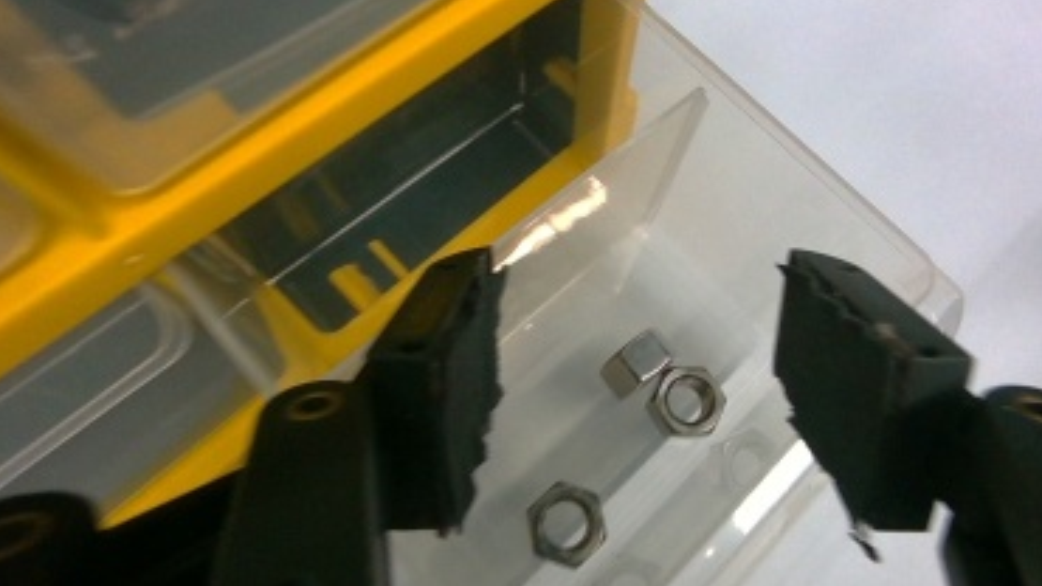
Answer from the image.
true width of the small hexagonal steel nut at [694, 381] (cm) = 2
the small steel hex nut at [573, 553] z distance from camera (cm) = 17
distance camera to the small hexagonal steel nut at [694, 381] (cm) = 19
